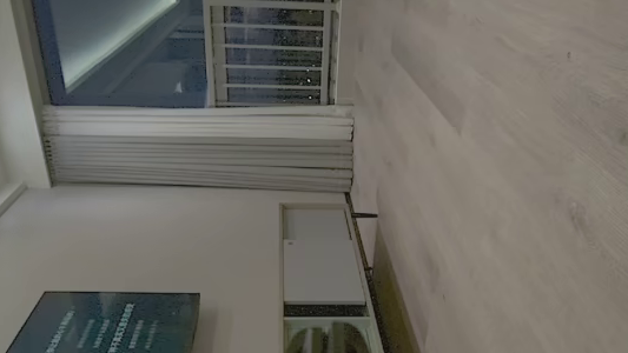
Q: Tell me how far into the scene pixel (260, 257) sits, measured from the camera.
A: 3.15m
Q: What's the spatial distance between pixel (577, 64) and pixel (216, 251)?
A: 2.50m
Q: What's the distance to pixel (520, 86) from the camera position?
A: 1.30m
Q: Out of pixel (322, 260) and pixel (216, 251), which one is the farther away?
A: pixel (216, 251)
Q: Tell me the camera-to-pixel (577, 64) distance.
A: 1.05m
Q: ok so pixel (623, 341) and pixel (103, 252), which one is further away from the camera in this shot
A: pixel (103, 252)
